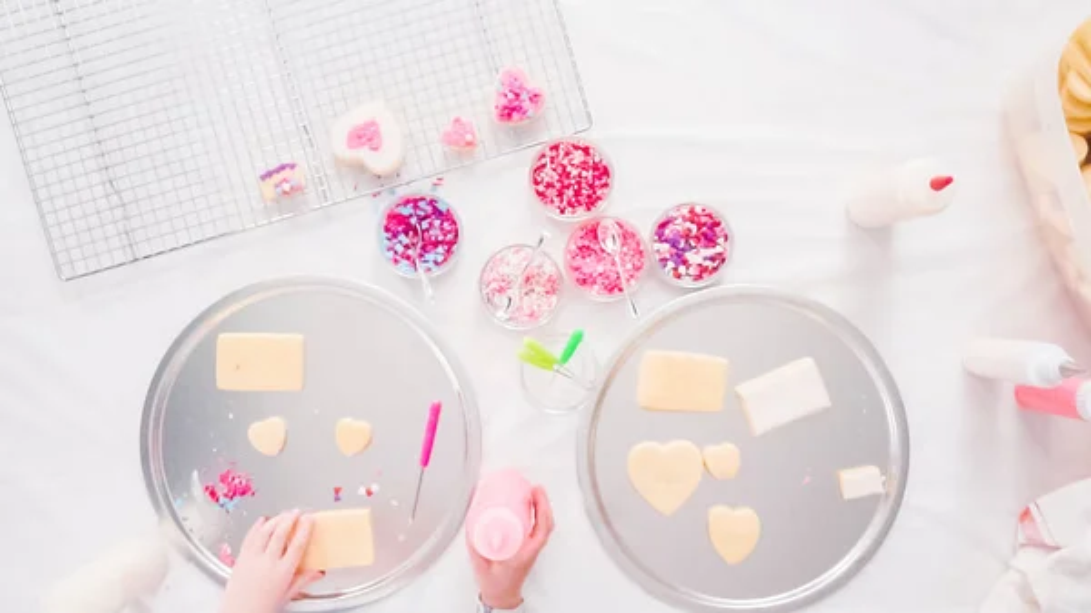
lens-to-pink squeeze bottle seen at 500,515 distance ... 1.3 m
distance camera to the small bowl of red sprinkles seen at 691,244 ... 1.4 m
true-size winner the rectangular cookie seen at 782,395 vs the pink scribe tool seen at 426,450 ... the pink scribe tool
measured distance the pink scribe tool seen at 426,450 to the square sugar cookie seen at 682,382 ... 0.3 m
